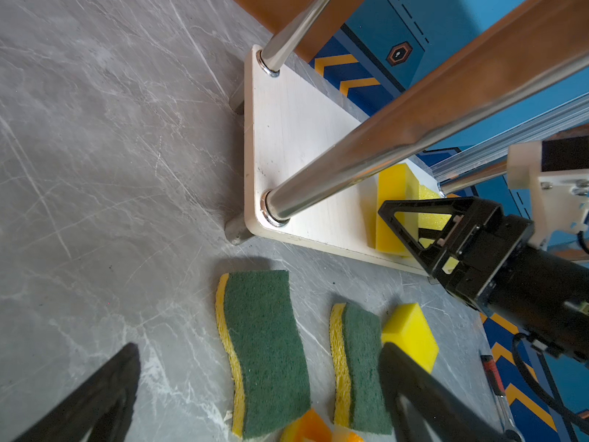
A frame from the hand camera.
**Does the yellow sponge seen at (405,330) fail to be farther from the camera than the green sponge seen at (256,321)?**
no

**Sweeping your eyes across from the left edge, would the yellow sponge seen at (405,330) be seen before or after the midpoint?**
after

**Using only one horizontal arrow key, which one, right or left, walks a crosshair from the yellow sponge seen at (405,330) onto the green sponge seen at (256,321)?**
left

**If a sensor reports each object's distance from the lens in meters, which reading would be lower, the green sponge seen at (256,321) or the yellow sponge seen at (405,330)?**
the green sponge

